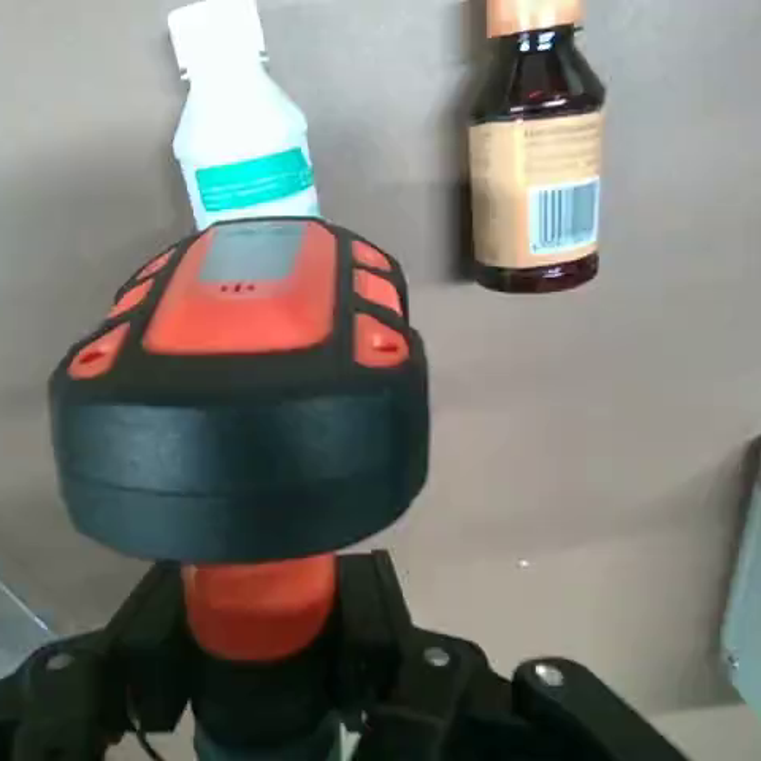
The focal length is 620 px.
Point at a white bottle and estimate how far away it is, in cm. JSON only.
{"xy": [238, 135], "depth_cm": 19.0}
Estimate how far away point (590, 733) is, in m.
0.083
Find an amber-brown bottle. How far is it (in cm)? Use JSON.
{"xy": [533, 159], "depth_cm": 19.7}
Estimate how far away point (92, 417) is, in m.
0.079
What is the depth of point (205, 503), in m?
0.078
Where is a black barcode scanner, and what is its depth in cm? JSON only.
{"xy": [241, 398], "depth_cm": 7.6}
